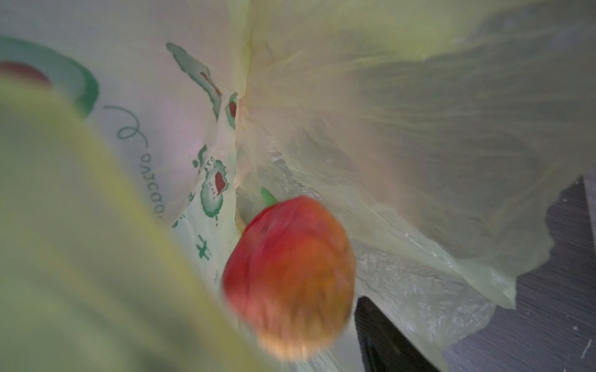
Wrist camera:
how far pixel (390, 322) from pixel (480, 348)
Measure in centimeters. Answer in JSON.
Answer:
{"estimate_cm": 21.9}
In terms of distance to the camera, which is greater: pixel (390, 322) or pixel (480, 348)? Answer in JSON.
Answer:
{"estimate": "pixel (480, 348)"}
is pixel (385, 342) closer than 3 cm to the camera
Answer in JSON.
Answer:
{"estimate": false}
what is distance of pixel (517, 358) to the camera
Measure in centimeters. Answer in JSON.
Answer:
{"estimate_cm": 18.7}
